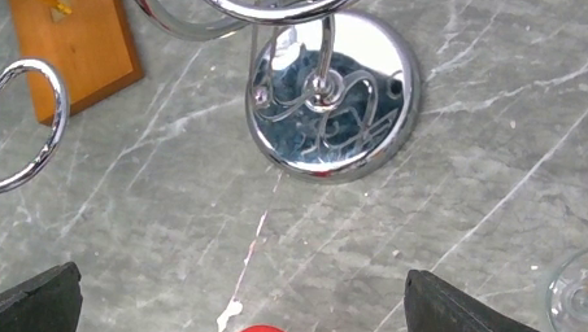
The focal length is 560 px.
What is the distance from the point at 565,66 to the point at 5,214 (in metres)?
0.540

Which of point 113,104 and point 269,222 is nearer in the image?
point 269,222

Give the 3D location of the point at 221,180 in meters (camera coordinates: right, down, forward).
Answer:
(-0.066, 0.014, 0.505)

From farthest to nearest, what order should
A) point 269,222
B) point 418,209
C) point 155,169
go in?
point 155,169
point 269,222
point 418,209

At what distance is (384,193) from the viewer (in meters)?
0.458

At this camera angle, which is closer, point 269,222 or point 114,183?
point 269,222

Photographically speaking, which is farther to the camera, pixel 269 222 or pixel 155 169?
pixel 155 169

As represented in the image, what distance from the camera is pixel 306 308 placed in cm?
46.0

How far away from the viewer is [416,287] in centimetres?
14.0

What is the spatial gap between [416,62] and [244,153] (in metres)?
0.163

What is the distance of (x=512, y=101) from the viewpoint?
442mm

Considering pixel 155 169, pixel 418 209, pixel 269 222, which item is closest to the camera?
pixel 418 209

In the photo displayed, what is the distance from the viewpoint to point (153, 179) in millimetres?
527

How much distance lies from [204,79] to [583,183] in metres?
0.326

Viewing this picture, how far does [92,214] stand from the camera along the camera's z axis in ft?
1.778

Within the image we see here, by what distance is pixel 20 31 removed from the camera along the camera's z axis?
23.06 inches

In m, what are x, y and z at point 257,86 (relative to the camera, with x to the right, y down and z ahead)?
(-0.032, -0.068, 0.490)

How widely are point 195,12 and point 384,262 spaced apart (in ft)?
0.969

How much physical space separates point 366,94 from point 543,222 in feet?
0.536

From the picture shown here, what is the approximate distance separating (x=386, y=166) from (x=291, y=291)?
12.9cm

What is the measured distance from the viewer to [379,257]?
45.0cm

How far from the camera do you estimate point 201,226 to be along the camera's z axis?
50.3cm

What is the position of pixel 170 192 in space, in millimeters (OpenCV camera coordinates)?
(-115, 25, 519)
